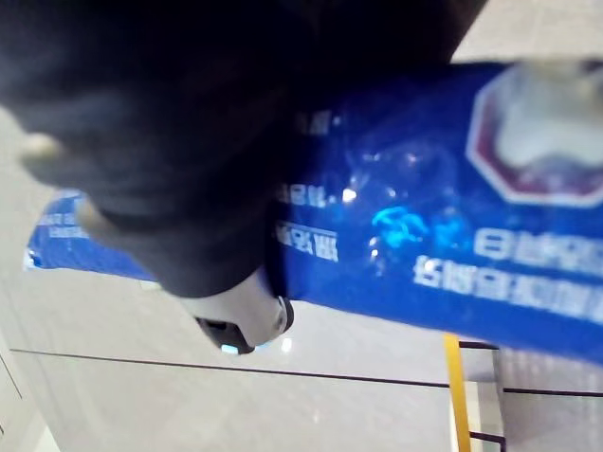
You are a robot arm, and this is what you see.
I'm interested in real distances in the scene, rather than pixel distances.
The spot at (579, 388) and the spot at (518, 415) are 3in apart.
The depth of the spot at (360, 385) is 18in.
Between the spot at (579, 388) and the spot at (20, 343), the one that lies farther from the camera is the spot at (20, 343).
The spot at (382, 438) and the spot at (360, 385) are 4in apart.
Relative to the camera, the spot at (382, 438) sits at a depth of 18in.
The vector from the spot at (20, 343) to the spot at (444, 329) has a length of 44in.
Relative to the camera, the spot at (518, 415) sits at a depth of 15in.
